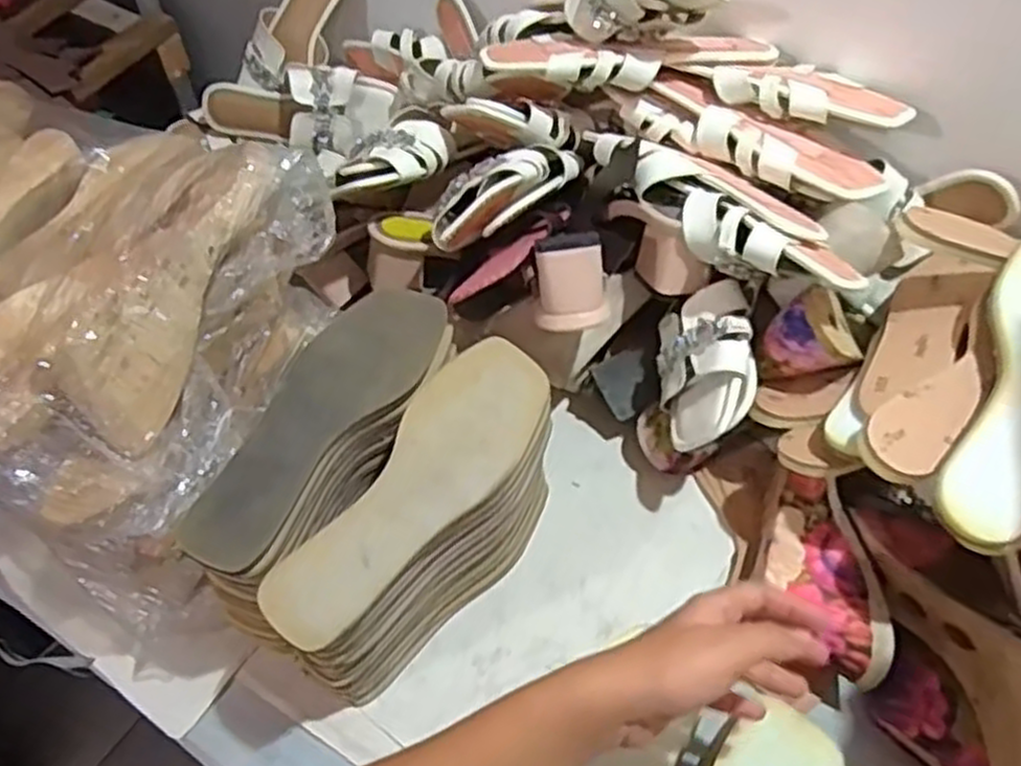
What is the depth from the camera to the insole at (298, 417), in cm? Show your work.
Edges: (428, 295), (192, 557)
Actual span parallel to the image plane: about 23.7 cm
Apparent span = sqrt((428 - 192)^2 + (557 - 295)^2) = 353 px
Focal length: about 800 px
Depth = focal length * actual span / apparent span = 800 * 23.7 / 353 = 53.7 cm
